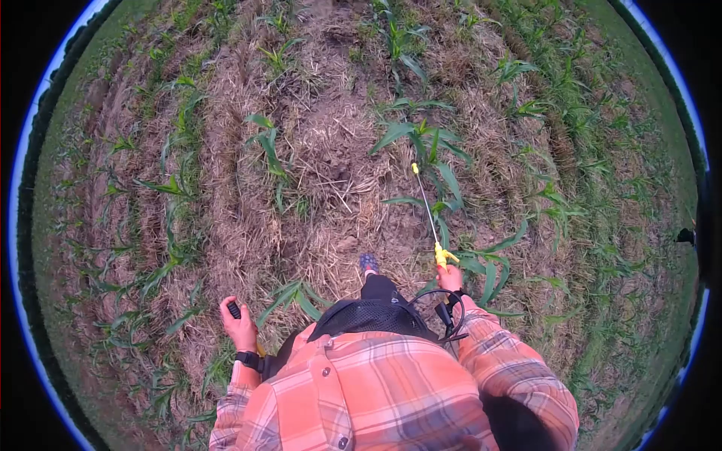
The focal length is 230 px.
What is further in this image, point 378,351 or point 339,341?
point 339,341

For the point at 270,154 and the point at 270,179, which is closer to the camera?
the point at 270,154

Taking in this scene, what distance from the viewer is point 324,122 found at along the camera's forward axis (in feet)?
4.08

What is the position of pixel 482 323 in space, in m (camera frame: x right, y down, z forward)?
(0.234, 0.181, 0.382)

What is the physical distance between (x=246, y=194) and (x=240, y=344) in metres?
1.00

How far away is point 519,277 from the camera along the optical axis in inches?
47.94

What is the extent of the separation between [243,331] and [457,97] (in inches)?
59.84

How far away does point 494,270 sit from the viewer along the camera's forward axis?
86.4 centimetres

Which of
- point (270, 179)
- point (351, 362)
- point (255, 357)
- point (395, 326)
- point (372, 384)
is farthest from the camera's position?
point (270, 179)

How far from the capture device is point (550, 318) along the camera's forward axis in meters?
1.11

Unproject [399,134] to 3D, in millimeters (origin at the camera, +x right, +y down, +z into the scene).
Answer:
(150, -393, 879)

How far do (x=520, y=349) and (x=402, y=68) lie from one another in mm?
1655

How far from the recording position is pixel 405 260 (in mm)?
1145

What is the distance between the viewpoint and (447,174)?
92.4 cm

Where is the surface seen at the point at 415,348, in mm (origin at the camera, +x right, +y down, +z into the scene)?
(62, 137, 241)

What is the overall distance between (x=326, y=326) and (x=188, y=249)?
131.7 cm

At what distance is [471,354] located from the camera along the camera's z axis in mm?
322

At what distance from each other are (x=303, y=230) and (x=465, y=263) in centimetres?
86.8

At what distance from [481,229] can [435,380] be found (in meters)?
1.24

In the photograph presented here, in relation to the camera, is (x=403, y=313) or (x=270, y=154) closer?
(x=403, y=313)

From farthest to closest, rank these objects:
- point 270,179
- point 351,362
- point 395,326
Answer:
1. point 270,179
2. point 395,326
3. point 351,362

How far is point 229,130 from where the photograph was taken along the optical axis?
3.801ft

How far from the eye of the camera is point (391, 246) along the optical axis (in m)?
1.19
